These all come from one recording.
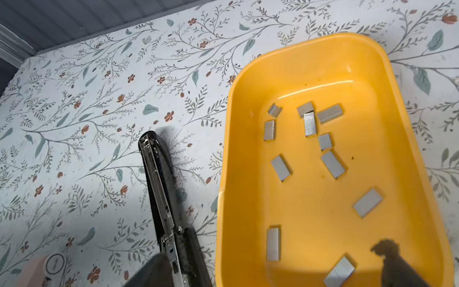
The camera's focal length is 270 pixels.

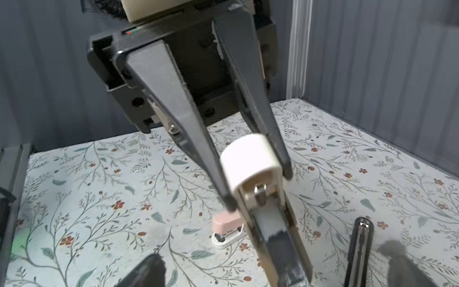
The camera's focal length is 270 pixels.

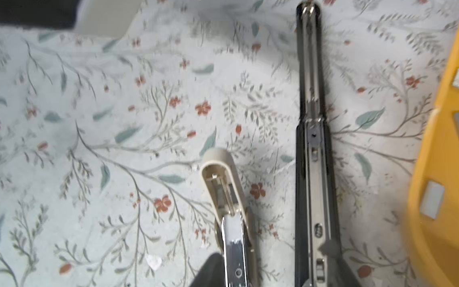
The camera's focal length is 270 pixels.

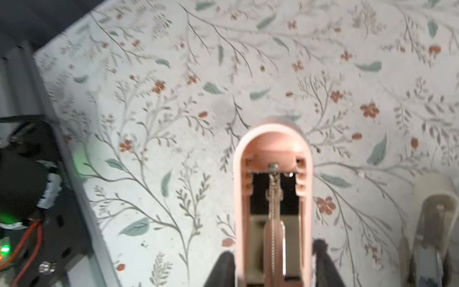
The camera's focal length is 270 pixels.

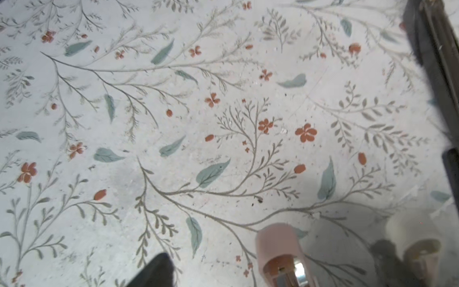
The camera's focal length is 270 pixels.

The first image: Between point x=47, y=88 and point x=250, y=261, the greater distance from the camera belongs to point x=47, y=88.
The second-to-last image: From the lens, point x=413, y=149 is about 215 millimeters away.
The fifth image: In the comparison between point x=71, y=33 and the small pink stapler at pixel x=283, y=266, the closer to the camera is the small pink stapler at pixel x=283, y=266.
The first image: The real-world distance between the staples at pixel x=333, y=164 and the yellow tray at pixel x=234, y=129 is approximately 107 millimeters.
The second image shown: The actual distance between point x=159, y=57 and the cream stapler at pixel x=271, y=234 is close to 89 millimeters.
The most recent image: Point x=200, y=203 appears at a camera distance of 227 millimeters.
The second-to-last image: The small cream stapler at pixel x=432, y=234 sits 161 millimeters from the camera.
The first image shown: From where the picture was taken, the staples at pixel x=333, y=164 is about 269 millimeters away.
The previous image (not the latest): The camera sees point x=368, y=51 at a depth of 266 millimeters.
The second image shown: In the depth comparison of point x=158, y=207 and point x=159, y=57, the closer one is point x=159, y=57.
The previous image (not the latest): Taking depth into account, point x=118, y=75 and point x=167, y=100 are 100 millimeters apart.
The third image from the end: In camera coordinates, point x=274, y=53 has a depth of 300 millimeters.
